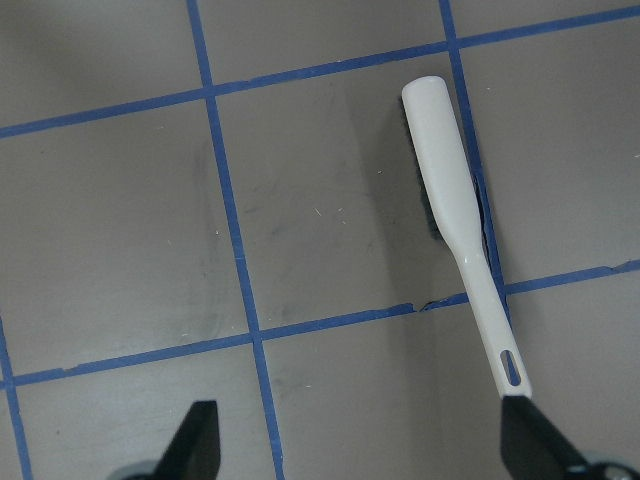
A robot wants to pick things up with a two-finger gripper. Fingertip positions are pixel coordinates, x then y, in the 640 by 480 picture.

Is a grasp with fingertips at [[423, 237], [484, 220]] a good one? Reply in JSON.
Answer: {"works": true}

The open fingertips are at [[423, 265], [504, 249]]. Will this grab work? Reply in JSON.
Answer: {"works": true}

